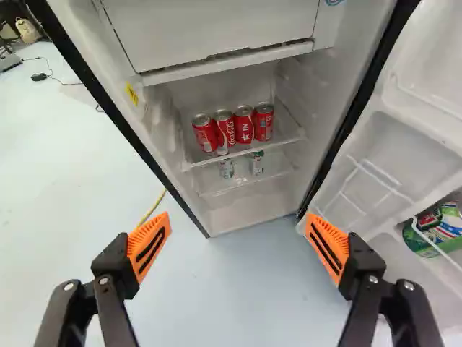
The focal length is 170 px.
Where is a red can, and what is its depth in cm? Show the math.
Pixel: (204, 126)
Opposite edges: (200, 113), (212, 151)
Size in pixels = sqrt((212 - 200)**2 + (151 - 113)**2) = 40 px
Actual size ~ 10.9 cm
Depth = focal length * actual size / size in pixels = 170 * 10.9 / 40 = 46.3 cm
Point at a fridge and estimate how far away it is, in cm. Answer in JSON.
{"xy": [359, 79], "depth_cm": 31.8}
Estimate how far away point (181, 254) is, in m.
0.74
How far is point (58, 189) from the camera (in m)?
1.00
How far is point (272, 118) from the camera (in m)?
0.48
